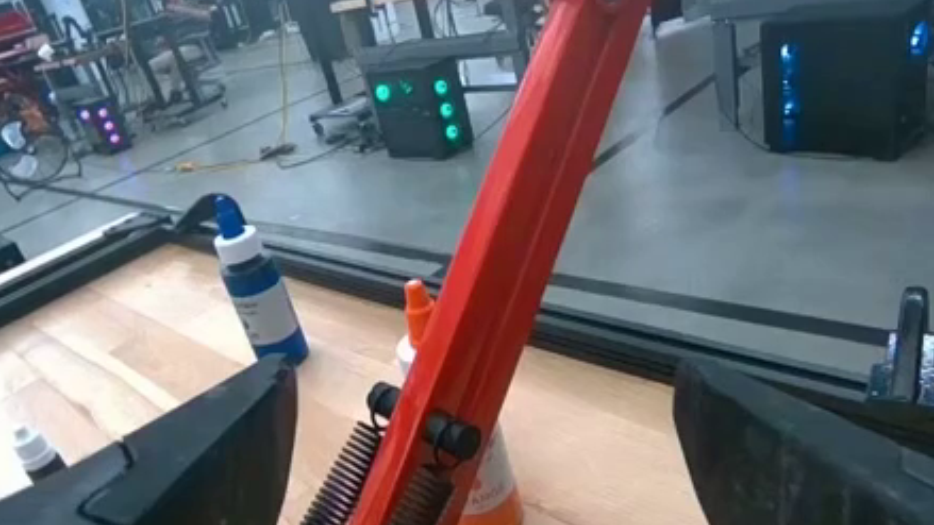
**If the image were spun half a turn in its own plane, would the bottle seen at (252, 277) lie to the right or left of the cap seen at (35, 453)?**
left

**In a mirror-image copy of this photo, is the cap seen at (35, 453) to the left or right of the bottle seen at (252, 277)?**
right

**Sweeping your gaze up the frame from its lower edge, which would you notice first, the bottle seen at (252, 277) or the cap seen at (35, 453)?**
the cap

